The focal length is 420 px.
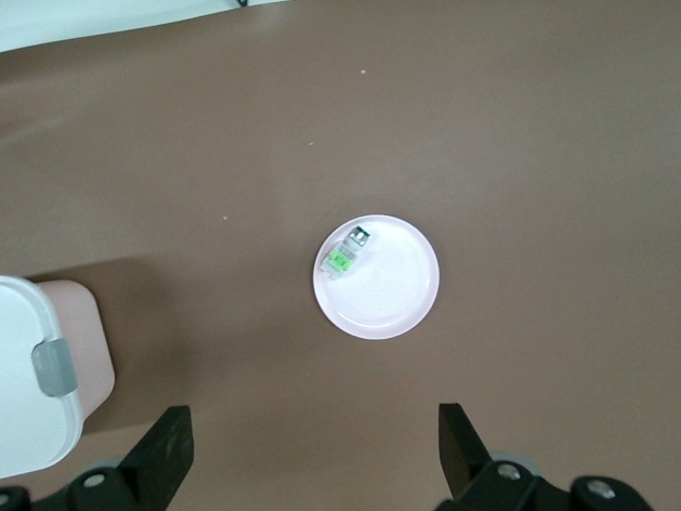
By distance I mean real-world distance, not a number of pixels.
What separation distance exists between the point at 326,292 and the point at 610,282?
0.43m

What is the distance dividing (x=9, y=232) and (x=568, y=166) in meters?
0.84

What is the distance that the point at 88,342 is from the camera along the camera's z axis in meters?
0.57

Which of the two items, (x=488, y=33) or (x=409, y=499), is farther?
(x=409, y=499)

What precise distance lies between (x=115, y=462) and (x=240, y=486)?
20.2cm

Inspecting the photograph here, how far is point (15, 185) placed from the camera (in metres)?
0.62

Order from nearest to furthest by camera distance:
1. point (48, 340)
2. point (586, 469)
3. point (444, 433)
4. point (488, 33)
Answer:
point (444, 433), point (48, 340), point (488, 33), point (586, 469)

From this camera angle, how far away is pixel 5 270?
631 mm

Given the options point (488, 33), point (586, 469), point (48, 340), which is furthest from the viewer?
point (586, 469)

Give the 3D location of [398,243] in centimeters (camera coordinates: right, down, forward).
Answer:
(8.7, -1.8, 62.7)

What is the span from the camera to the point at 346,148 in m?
0.62

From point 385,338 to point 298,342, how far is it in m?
0.13

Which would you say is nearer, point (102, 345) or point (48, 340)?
point (48, 340)

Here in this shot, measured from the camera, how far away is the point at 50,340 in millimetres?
486

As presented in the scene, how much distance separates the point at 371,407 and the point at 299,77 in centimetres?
50.9

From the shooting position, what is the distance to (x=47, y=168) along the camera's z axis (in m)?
0.62

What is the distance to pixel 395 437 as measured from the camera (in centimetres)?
65.3

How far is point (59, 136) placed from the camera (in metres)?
0.62

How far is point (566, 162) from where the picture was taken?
619mm

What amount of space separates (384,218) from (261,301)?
0.22m

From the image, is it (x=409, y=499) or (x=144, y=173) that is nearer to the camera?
(x=144, y=173)

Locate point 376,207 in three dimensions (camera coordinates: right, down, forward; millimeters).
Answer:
(53, -72, 625)

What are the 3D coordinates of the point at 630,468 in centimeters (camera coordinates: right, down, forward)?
(46.4, 34.0, 65.6)
